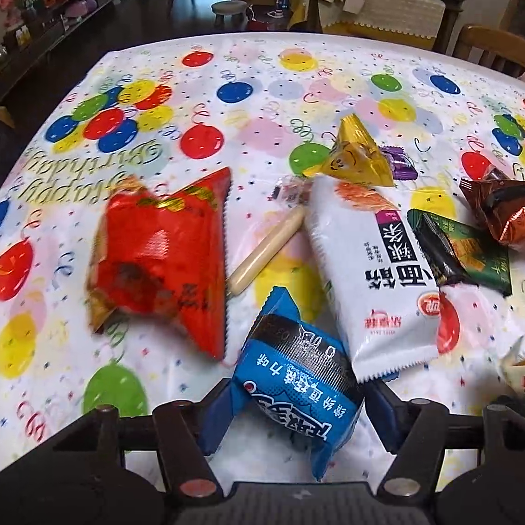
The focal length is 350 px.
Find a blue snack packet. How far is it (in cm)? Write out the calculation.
Position in the image: (295, 369)
Edges: (246, 340), (354, 425)
Size in pixels = sqrt((354 - 246)^2 + (425 - 340)^2) = 137 px
Actual size: about 5.9 cm
Depth = focal length * actual size / size in pixels = 350 * 5.9 / 137 = 15.1 cm
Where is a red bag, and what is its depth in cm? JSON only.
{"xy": [158, 252], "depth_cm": 15.4}
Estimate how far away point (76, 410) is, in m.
0.168
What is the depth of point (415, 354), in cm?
16.3
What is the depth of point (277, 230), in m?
0.228
